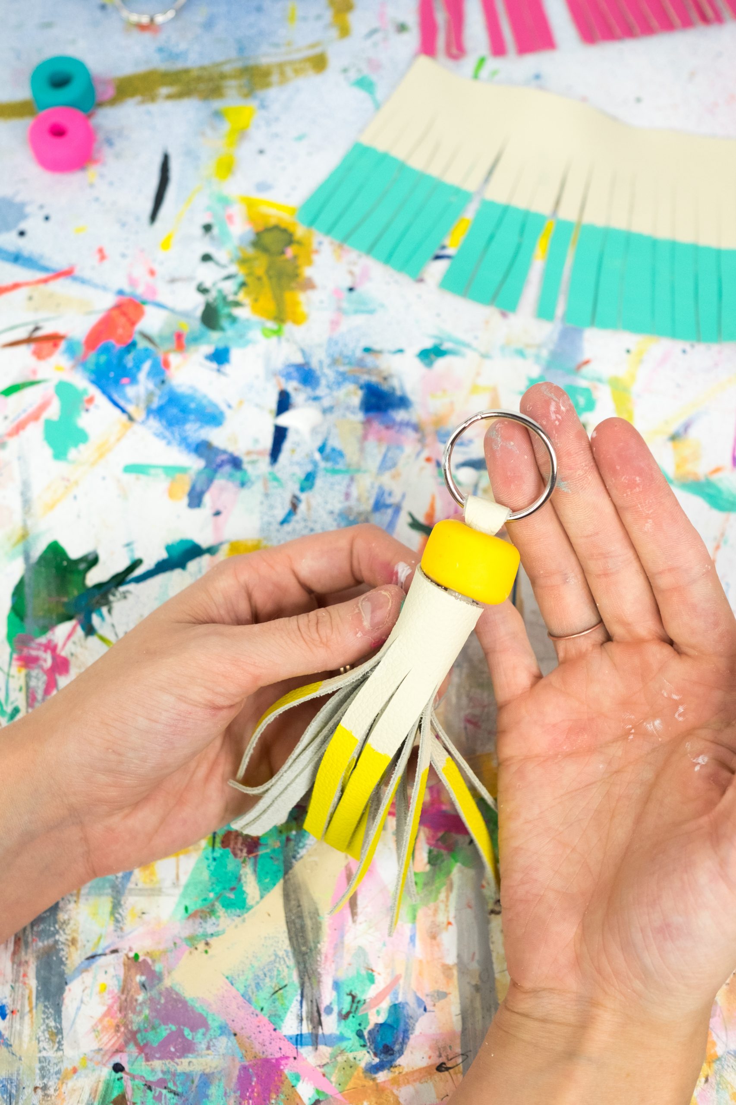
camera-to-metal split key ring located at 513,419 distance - 11.7 inches
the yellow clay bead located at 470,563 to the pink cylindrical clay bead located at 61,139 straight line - 9.0 inches
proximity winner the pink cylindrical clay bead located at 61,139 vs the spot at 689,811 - the spot at 689,811
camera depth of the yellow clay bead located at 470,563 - 10.5 inches
